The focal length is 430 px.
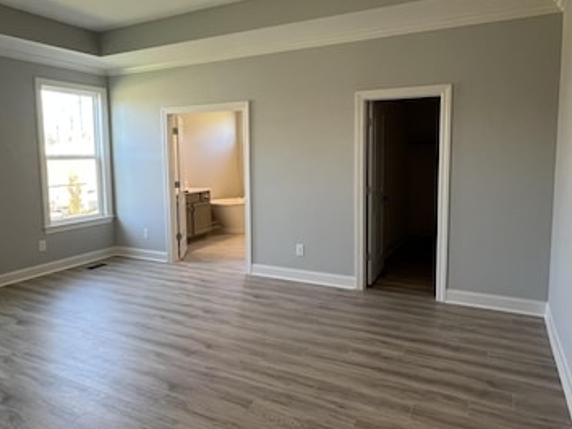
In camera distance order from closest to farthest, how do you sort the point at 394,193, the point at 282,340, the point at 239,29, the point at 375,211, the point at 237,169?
the point at 282,340 < the point at 239,29 < the point at 375,211 < the point at 394,193 < the point at 237,169

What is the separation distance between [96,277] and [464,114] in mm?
4301

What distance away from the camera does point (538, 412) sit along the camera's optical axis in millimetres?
2450

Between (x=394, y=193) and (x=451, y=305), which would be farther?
(x=394, y=193)

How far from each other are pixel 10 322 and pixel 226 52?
3.37 m

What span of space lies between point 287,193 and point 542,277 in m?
2.50

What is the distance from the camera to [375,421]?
2.37m

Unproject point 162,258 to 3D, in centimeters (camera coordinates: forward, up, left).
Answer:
(577, -57, 164)

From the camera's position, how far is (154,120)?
5516mm

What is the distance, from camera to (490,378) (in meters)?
2.79

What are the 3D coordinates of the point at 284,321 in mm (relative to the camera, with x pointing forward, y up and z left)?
(3730, -898, 17)

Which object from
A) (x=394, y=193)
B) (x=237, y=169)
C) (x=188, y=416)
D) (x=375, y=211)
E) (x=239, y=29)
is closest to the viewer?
(x=188, y=416)

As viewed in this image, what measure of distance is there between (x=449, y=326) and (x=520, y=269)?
33.0 inches

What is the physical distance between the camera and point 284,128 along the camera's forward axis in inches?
184

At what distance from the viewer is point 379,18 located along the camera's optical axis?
145 inches

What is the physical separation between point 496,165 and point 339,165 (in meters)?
1.44

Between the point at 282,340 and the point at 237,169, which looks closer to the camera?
the point at 282,340

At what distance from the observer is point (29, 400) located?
2568mm

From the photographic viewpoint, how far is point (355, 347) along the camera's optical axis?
3238mm

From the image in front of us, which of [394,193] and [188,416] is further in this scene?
[394,193]

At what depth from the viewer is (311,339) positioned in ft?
11.1

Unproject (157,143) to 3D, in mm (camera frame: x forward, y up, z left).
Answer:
(5557, 932, 1659)

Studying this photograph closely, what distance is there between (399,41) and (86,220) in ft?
14.4
